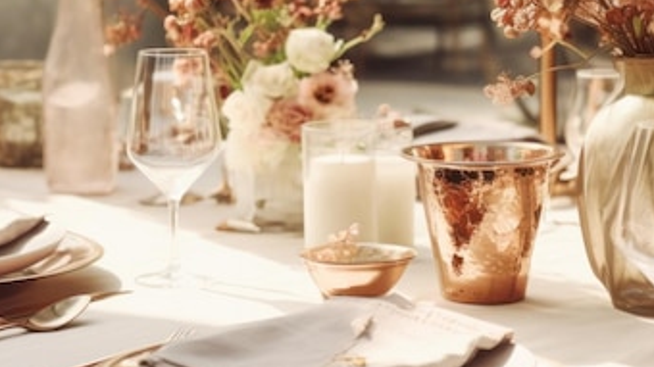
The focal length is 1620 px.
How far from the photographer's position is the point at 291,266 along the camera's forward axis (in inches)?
67.8

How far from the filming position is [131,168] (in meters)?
2.42

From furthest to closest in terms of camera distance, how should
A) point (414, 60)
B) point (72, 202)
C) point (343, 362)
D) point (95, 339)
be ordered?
point (414, 60) → point (72, 202) → point (95, 339) → point (343, 362)

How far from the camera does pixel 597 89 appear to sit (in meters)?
2.02

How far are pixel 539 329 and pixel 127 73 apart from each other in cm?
120

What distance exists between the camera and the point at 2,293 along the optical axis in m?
1.56

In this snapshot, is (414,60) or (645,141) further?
(414,60)

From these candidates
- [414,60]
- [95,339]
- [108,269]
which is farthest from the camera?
[414,60]

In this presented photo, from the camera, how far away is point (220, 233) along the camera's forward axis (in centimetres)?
191

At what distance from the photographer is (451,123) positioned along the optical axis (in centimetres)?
237

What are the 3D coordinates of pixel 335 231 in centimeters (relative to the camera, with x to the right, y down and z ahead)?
(1, 5, 169)

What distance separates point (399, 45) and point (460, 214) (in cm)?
1322

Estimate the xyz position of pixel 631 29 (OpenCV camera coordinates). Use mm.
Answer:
(280, -141, 1483)

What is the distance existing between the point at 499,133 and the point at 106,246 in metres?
0.68

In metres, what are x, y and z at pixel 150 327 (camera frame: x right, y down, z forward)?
(-0.16, 0.13, 1.44)

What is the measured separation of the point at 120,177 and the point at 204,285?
2.43 ft

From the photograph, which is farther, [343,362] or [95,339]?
[95,339]

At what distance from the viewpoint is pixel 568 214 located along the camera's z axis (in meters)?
2.04

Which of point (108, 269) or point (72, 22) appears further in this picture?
point (72, 22)

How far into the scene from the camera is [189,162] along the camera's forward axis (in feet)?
5.35

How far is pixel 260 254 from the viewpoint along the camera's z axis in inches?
70.4

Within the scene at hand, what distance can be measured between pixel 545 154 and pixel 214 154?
0.34 metres

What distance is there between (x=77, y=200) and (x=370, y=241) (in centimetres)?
55
